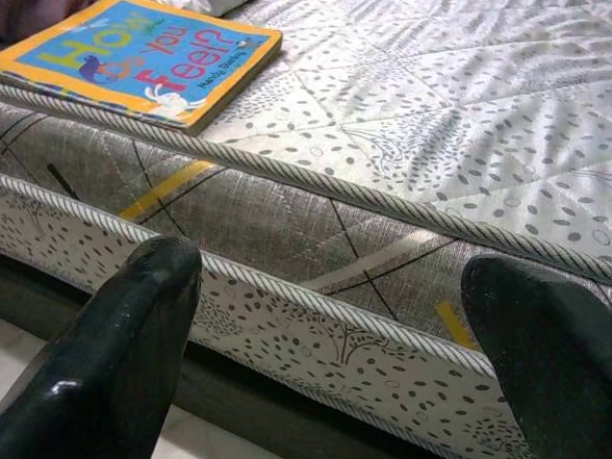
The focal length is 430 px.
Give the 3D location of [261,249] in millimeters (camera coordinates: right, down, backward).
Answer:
(-28, 13, -267)

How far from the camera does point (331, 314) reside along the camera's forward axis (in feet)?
0.852

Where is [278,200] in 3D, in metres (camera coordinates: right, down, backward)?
(-0.017, -0.017, -0.256)

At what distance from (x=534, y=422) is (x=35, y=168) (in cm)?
35.5

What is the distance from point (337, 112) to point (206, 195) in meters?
0.119

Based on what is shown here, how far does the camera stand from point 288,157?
0.898 ft

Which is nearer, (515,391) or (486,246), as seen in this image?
(515,391)

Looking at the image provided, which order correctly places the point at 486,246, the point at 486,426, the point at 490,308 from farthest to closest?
the point at 486,426, the point at 486,246, the point at 490,308

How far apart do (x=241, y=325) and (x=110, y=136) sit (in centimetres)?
16.4

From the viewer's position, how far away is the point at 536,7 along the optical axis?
0.514 metres

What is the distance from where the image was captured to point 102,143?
0.291 m

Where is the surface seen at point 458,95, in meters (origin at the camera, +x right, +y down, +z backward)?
(0.123, -0.109, -0.343)

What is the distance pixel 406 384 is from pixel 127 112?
0.873 ft

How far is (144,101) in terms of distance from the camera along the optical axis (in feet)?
1.003

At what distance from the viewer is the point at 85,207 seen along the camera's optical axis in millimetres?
312

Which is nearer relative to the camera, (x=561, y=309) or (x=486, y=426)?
(x=561, y=309)

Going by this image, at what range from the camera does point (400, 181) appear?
0.259m

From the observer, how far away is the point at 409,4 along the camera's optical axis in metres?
0.506

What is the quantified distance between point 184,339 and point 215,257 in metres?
0.196

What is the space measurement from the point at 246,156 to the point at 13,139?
187 millimetres

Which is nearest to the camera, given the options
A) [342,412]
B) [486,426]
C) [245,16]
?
[486,426]

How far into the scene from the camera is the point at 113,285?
71 mm

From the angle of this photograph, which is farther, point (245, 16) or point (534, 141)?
point (245, 16)
